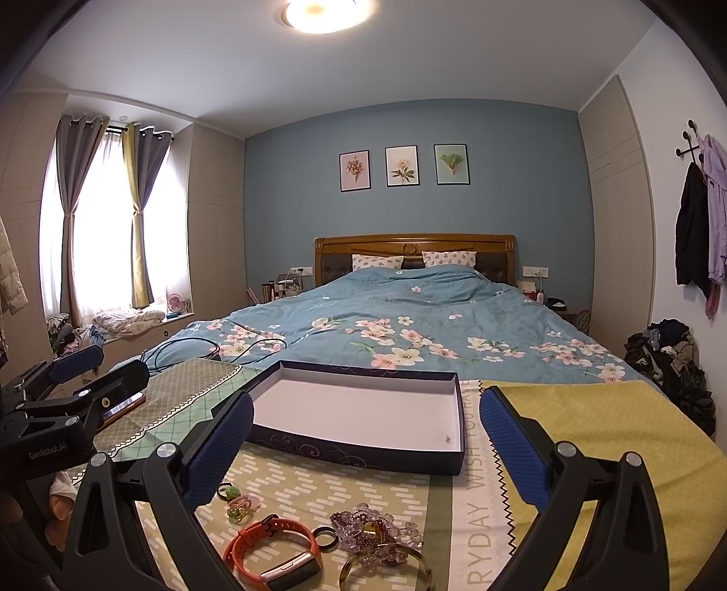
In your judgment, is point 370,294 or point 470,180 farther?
point 470,180

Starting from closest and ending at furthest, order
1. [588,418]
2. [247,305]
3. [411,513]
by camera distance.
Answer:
[411,513] → [588,418] → [247,305]

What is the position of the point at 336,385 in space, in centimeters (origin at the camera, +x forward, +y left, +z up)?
(44.1, 4.5, -11.4)

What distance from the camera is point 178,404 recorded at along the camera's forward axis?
13.89 inches

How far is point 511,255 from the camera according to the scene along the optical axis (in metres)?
2.095

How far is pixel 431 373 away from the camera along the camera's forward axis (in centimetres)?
41.1

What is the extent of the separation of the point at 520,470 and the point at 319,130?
308.8 cm

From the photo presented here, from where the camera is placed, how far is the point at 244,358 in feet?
2.753

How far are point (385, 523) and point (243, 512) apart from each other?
125 mm

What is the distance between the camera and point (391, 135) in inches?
87.75

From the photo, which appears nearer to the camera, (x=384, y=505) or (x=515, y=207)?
(x=384, y=505)

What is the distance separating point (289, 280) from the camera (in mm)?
2762

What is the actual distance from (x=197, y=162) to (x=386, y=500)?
296.7 cm

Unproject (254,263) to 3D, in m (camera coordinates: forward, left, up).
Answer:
(2.924, 1.234, 0.575)

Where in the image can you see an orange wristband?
(273, 552)

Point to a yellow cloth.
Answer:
(603, 433)

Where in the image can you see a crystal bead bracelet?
[376,533]

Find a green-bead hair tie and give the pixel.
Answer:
(228, 491)

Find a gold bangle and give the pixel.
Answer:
[385, 568]

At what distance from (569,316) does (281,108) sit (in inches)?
131.40

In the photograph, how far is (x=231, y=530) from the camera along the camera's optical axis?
163 mm

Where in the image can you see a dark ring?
(327, 538)

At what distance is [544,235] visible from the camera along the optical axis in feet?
6.669
